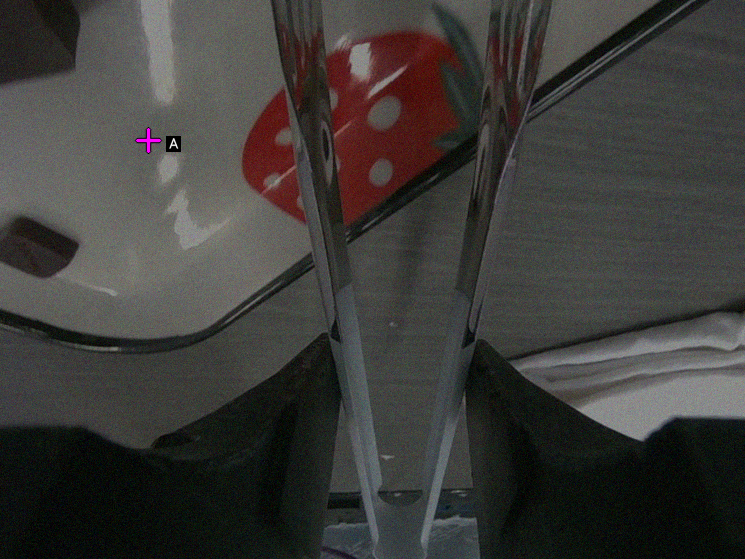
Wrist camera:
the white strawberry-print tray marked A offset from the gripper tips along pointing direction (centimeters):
2.9
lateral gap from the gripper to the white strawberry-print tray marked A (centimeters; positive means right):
-6.5
